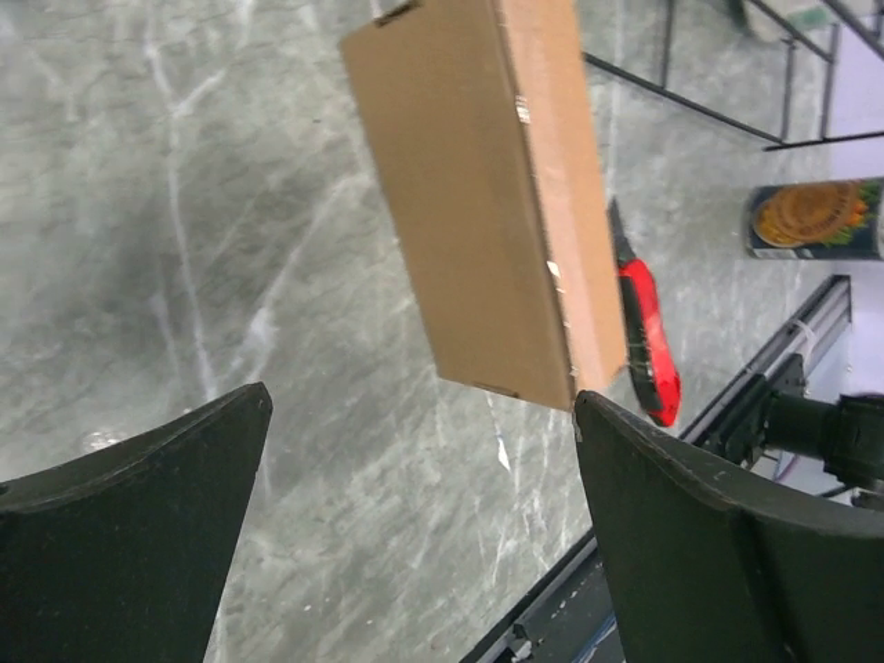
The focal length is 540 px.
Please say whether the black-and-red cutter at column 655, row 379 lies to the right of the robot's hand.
yep

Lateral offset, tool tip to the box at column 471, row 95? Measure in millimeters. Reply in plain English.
Seen from the wrist camera, the box at column 471, row 95 is offset from the fingertips by 16 mm right.

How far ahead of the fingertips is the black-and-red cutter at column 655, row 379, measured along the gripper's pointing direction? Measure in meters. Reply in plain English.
In the gripper's forward direction, the gap from the tips to the black-and-red cutter at column 655, row 379 measures 0.162 m.

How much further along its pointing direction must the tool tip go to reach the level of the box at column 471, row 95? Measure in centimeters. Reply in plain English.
Projected onto the approach axis, the distance from the fingertips to the box at column 471, row 95 comes to 12.0 cm.

